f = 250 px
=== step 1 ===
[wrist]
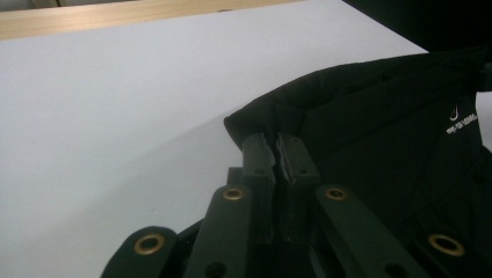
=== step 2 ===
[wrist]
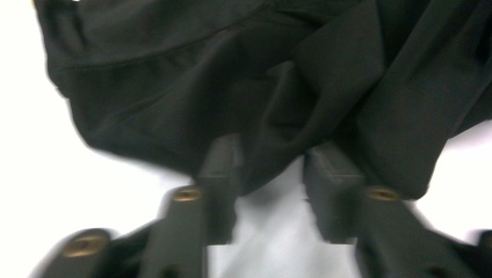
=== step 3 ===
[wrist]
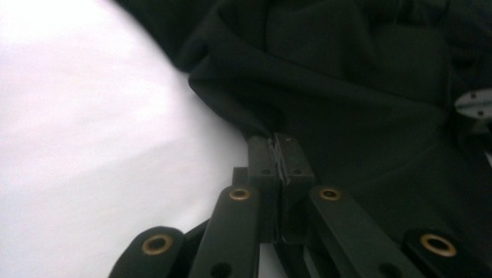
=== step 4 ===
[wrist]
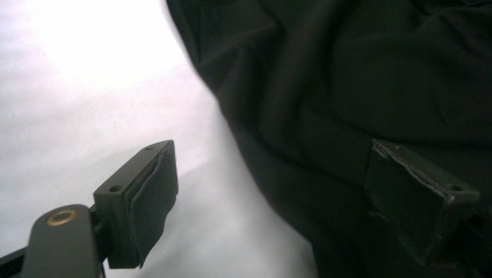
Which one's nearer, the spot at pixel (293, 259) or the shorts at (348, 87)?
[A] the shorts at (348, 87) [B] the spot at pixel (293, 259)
B

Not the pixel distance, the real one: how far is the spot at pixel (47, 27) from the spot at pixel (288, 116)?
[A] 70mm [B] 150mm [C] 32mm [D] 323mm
B

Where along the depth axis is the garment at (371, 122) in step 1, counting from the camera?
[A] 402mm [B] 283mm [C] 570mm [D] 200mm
D

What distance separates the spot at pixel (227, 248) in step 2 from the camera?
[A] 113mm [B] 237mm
A

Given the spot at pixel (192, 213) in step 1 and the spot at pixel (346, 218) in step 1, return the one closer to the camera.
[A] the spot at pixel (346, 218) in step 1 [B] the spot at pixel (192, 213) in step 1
A

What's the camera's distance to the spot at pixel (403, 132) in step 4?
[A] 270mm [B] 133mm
B

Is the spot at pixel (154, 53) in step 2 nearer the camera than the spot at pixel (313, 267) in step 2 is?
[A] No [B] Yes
A

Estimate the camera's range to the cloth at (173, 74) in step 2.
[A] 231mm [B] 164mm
B

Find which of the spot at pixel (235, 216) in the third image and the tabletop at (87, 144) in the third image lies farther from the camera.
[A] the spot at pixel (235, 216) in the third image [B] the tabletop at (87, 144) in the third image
B

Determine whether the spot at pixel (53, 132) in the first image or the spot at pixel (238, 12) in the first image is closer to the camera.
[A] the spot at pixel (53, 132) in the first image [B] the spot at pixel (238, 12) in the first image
A

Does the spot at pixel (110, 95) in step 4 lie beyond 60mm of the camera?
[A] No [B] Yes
B

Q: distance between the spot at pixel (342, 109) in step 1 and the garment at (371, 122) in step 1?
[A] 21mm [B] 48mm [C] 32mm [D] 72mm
C

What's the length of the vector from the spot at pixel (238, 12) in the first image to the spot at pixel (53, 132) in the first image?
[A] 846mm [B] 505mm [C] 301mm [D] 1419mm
C

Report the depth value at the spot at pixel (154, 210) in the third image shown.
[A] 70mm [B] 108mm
B

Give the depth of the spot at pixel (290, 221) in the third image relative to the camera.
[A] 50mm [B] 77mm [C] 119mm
B

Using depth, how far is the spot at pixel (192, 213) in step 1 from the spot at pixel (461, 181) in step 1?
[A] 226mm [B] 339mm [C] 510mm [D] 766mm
A

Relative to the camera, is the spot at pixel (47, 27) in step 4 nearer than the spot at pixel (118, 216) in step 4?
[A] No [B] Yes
A

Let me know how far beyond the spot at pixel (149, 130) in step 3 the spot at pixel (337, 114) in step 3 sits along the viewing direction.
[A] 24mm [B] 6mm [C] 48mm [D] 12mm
A

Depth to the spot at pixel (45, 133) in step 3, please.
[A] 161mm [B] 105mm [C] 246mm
B

